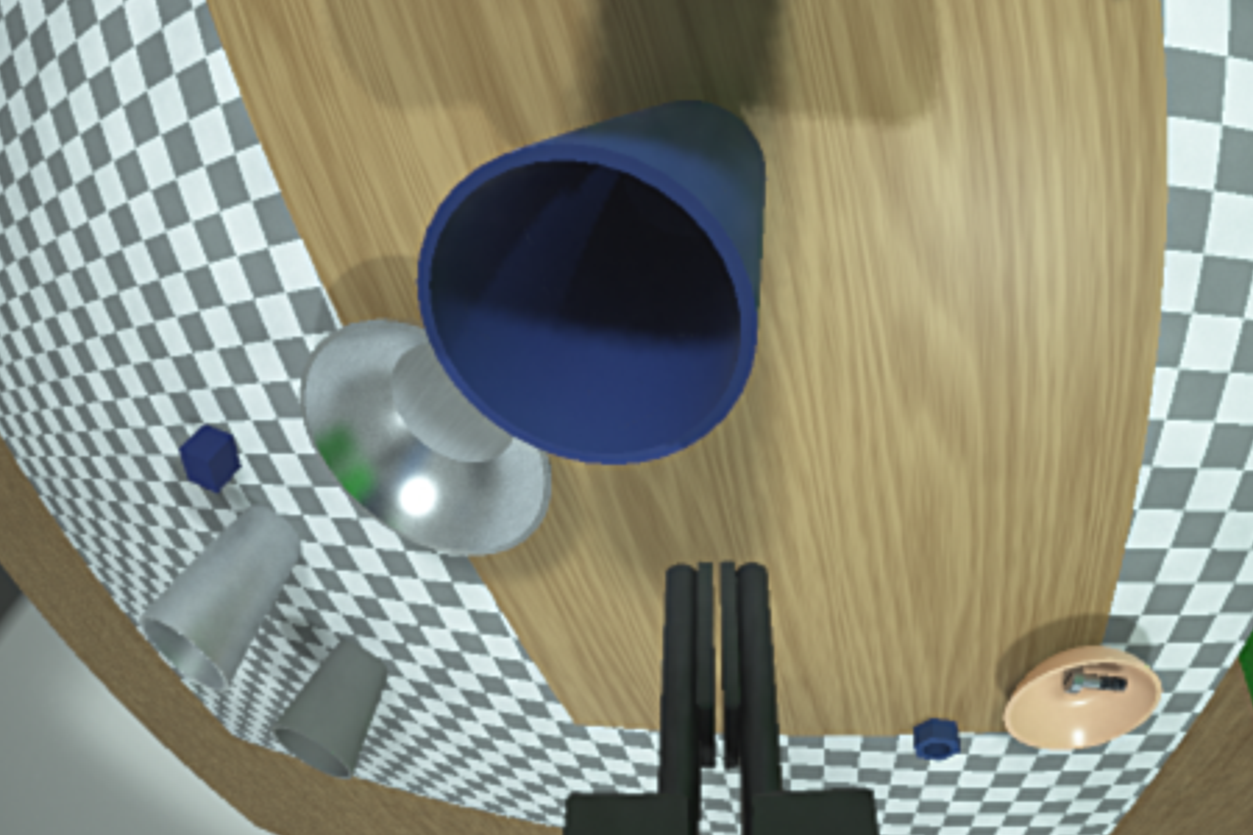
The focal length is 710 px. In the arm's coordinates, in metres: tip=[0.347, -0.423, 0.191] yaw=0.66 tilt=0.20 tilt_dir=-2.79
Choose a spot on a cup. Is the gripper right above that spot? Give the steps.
Cup: pixel (602, 282)
Spot straight below the gripper: (793, 261)
Error right in the image ≈ -0.050 m
Error up in the image ≈ 0.010 m, after correcting for the viewing angle (in raw pixels, the point is below the landing spot)
Image right, in the arm's axes = (cos(yaw), sin(yaw)) = (cos(0.66), sin(0.66)) = (0.790, 0.613)
Image up, in the arm's axes = (-sin(yaw), cos(yaw)) = (-0.613, 0.790)
Move = error right × image right + error up × image up = -0.050 × (0.790, 0.613) + 0.010 × (-0.613, 0.790) = (-0.046, -0.023) m
New position = tip + move = (0.347, -0.423) + (-0.046, -0.023) = (0.301, -0.446) m
Distance to move = √((-0.046)² + (-0.023)²) = 0.051 m
Lined up (within 0.02 m)? 0.051 ≥ 0.02, so no
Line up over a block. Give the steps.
Block: pixel (210, 457)
Spot straight below the gripper: (793, 261)
Error right in the image ≈ -0.305 m
Error up in the image ≈ -0.101 m
Image right, in the arm's axes = (cos(yaw), sin(yaw)) = (cos(0.66), sin(0.66)) = (0.790, 0.613)
Image up, in the arm's axes = (-sin(yaw), cos(yaw)) = (-0.613, 0.790)
Move = error right × image right + error up × image up = -0.305 × (0.790, 0.613) + (-0.101) × (-0.613, 0.790) = (-0.179, -0.267) m
New position = tip + move = (0.347, -0.423) + (-0.179, -0.267) = (0.168, -0.690) m
Distance to move = √((-0.179)² + (-0.267)²) = 0.321 m
Lined up already (within 0.02 m)? 0.321 ≥ 0.02, so no
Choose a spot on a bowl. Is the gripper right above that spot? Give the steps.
Bowl: pixel (419, 443)
Spot straight below the gripper: (793, 261)
Error right in the image ≈ -0.165 m
Error up in the image ≈ -0.091 m
Image right, in the arm's axes = (cos(yaw), sin(yaw)) = (cos(0.66), sin(0.66)) = (0.790, 0.613)
Image up, in the arm's axes = (-sin(yaw), cos(yaw)) = (-0.613, 0.790)
Move = error right × image right + error up × image up = -0.165 × (0.790, 0.613) + (-0.091) × (-0.613, 0.790) = (-0.075, -0.173) m
New position = tip + move = (0.347, -0.423) + (-0.075, -0.173) = (0.272, -0.596) m
Distance to move = √((-0.075)² + (-0.173)²) = 0.189 m
Lined up (within 0.02 m)? 0.189 ≥ 0.02, so no
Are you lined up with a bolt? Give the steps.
Bolt: pixel (1090, 680)
Spot straight below the gripper: (793, 261)
Error right in the image ≈ 0.166 m
Error up in the image ≈ -0.190 m
Image right, in the arm's axes = (cos(yaw), sin(yaw)) = (cos(0.66), sin(0.66)) = (0.790, 0.613)
Image up, in the arm's axes = (-sin(yaw), cos(yaw)) = (-0.613, 0.790)
Move = error right × image right + error up × image up = 0.166 × (0.790, 0.613) + (-0.190) × (-0.613, 0.790) = (0.248, -0.048) m
New position = tip + move = (0.347, -0.423) + (0.248, -0.048) = (0.595, -0.471) m
Distance to move = √(0.248² + (-0.048)²) = 0.253 m
Lined up (within 0.02 m)? 0.253 ≥ 0.02, so no
